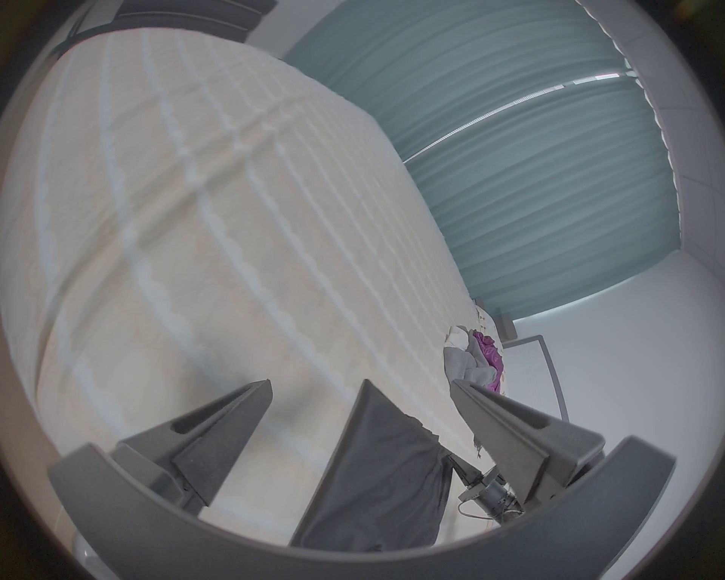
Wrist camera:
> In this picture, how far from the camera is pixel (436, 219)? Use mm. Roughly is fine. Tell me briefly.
1431 millimeters or so.
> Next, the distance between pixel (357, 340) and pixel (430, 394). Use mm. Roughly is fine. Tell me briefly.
~243 millimeters
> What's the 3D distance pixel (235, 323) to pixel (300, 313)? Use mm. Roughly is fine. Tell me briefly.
Close to 69 millimeters.
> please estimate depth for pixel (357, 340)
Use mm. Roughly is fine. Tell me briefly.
Estimated at 255 millimeters.
